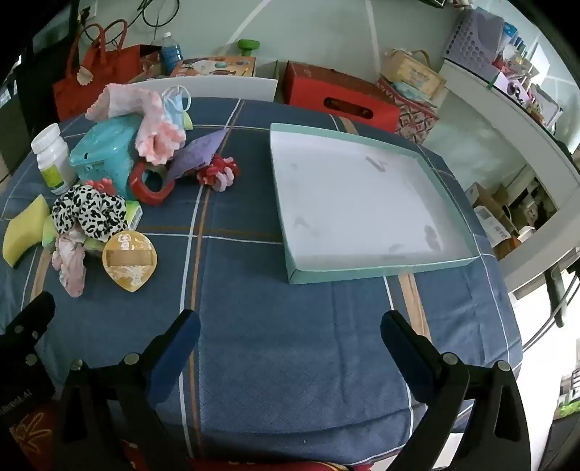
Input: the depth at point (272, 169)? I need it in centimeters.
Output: I'd say 25.2 centimeters.
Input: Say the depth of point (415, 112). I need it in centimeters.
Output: Roughly 52.3 centimeters.
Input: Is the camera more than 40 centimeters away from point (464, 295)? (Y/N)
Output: N.
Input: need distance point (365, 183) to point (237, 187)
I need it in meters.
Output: 0.166 meters or so.
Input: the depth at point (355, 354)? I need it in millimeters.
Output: Close to 161 millimeters.
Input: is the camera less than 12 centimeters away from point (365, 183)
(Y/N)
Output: N.
